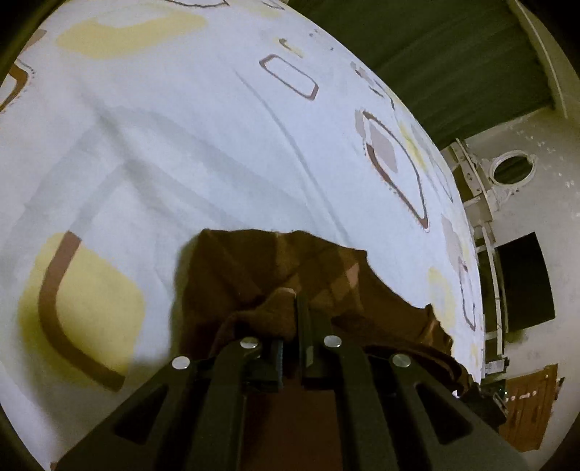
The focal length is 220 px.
Determine the distance from the spot at column 129, row 192 to the spot at column 383, row 282. Report lengths in cm. Digits only.
24.4
Is distance camera to the spot at column 395, row 304 smaller than 9.1 cm? (Y/N)
N
Okay, the spot at column 349, row 240 versus the spot at column 129, row 192: which one's closer to the camera?
spot at column 129, row 192
please estimate depth for the spot at column 167, row 186
Report lengths in cm. Digits only.
12.6
Report the depth value at the spot at column 442, row 193. Report lengths in cm. Digits only.
65.6
distance camera the spot at column 355, row 201
Report lengths in cm. Digits only.
24.8
Determine the distance from the spot at column 355, row 201 to the spot at column 442, row 193. Report lengths in cm. Digits only.
63.6
